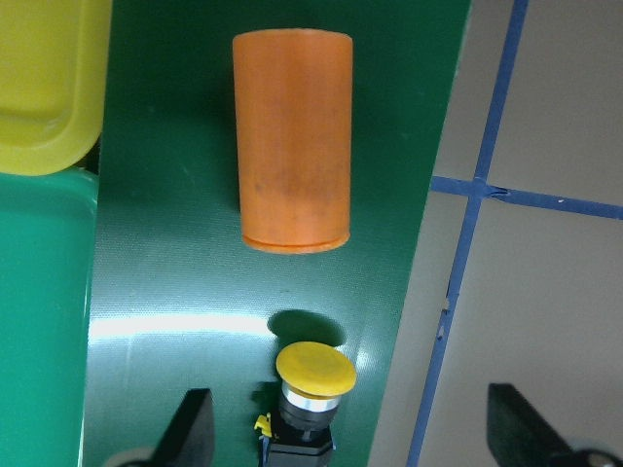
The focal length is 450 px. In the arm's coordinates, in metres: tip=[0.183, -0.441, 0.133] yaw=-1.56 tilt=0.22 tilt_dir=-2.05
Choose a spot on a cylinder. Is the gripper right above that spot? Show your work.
Cylinder: pixel (293, 73)
Spot straight below the gripper: (310, 320)
Error right in the image ≈ -0.012 m
Error up in the image ≈ 0.112 m
Image right, in the arm's axes = (cos(yaw), sin(yaw)) = (cos(-1.56), sin(-1.56)) = (0.011, -1.000)
Image up, in the arm's axes = (-sin(yaw), cos(yaw)) = (1.000, 0.011)
Move = error right · image right + error up · image up = -0.012 · (0.011, -1.000) + 0.112 · (1.000, 0.011) = (0.112, 0.013) m
Goal = tip + move = (0.183, -0.441) + (0.112, 0.013) = (0.295, -0.428) m
Length of the move = √(0.112² + 0.013²) = 0.113 m
Lined up (within 0.02 m)? 0.113 ≥ 0.02, so no
